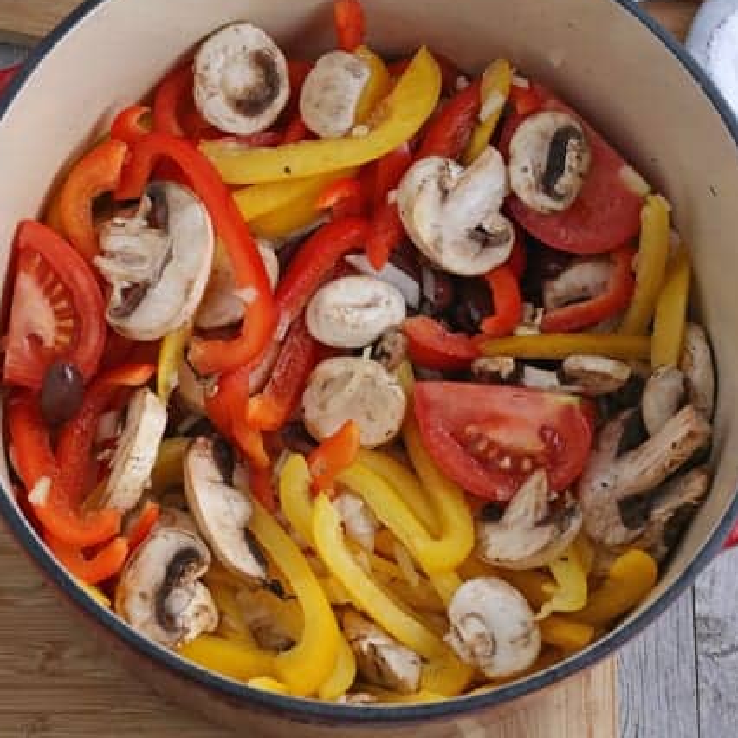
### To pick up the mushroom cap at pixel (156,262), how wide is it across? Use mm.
Roughly 35 millimetres.

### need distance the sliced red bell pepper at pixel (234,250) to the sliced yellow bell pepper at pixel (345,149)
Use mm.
Close to 49 millimetres.

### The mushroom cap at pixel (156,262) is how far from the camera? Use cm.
83.7 centimetres from the camera.

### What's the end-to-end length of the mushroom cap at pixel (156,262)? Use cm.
It measures roughly 5.0 centimetres.

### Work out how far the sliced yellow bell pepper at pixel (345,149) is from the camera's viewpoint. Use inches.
Roughly 33.8 inches.

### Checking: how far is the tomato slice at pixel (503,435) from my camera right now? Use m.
Roughly 0.841 metres from the viewpoint.

